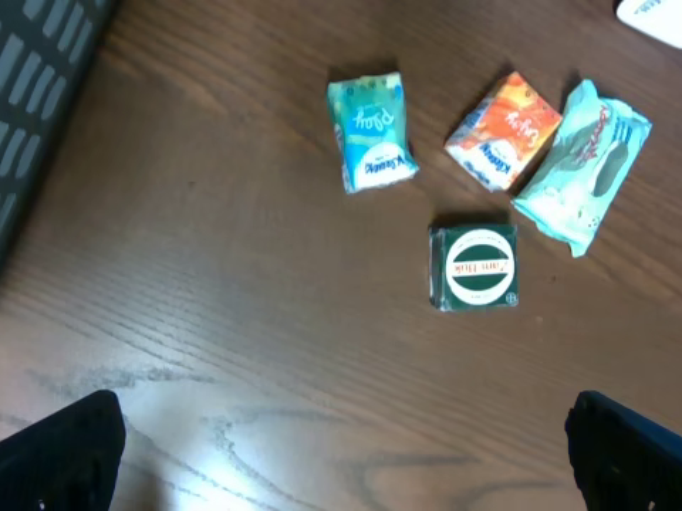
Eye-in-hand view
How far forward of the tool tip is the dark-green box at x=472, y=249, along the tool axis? 237 mm.
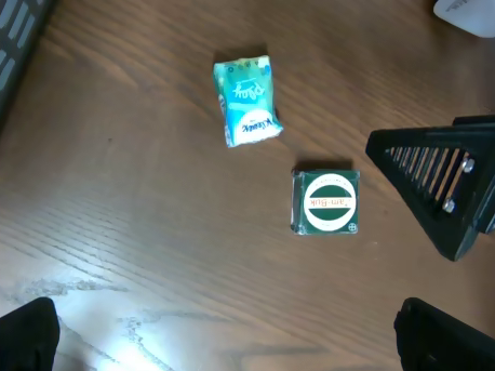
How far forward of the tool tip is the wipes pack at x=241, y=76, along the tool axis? 259 mm.
